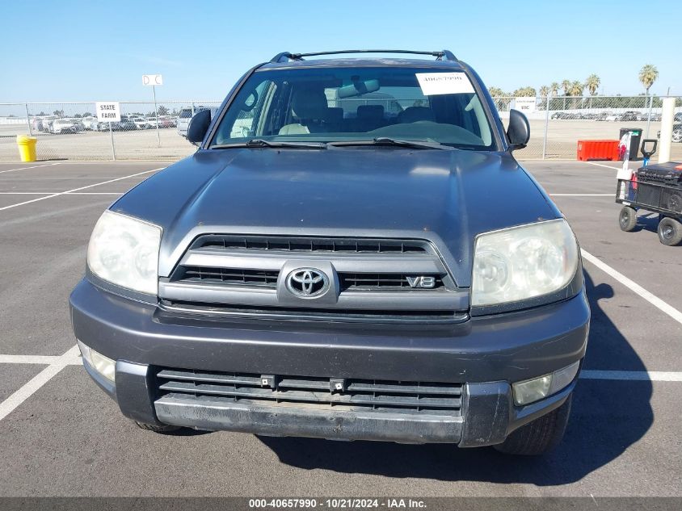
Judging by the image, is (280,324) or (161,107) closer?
(280,324)

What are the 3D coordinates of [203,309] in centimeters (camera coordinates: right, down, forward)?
(-52, 20, 211)

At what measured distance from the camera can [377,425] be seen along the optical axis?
1991 millimetres

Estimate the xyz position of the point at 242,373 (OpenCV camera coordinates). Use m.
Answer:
(-0.35, 0.42, 2.01)

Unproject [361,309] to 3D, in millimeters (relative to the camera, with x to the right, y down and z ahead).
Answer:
(74, 194, 2021)

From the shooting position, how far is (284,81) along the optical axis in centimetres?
375

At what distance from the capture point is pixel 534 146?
24.5 m

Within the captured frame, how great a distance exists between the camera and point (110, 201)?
1039cm

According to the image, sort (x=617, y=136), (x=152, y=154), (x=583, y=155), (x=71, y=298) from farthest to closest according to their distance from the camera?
(x=617, y=136), (x=152, y=154), (x=583, y=155), (x=71, y=298)

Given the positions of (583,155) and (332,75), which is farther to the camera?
(583,155)

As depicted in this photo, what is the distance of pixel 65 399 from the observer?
3.19 meters

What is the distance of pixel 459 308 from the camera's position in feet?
6.57

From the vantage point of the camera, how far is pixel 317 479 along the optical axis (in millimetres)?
2510

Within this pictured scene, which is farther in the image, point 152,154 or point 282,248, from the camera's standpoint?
point 152,154

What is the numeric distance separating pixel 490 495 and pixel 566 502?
308 millimetres

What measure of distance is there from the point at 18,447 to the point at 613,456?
285 centimetres

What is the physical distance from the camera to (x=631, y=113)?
126ft

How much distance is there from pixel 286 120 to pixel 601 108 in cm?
3128

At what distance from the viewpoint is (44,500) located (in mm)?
2370

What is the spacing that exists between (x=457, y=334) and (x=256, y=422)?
790 millimetres

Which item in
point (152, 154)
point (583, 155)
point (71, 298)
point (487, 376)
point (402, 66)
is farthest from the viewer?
point (152, 154)

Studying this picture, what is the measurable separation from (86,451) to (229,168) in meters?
1.52

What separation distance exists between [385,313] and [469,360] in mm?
338
